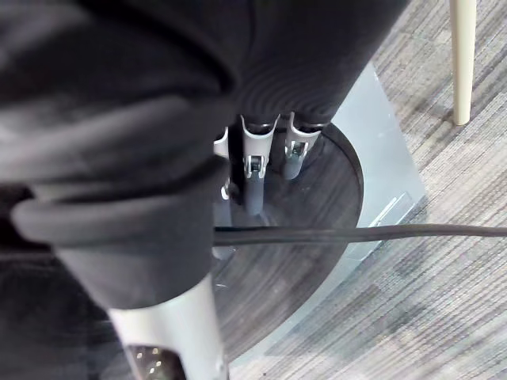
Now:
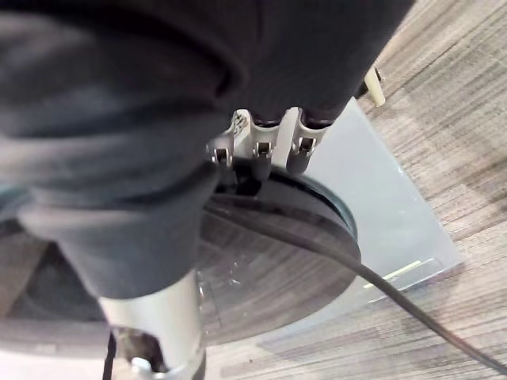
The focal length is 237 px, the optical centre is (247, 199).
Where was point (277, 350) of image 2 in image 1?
[288, 350]
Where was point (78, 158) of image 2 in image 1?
on the gripper
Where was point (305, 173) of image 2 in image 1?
hidden
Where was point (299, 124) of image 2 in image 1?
on the gripper
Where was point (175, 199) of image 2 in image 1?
on the gripper
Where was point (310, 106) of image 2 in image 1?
on the gripper
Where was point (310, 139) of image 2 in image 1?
on the gripper
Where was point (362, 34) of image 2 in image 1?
on the gripper
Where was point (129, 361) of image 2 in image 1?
on the gripper
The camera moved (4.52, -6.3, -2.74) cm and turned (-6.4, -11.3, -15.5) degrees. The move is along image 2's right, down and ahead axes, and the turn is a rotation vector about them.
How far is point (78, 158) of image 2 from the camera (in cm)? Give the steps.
Same point in image 1: it moves with the camera, so can't triangulate
Estimated depth: about 4.3 cm
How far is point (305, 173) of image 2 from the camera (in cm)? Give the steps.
Same point in image 1: hidden, so can't triangulate
Estimated depth: about 19.4 cm
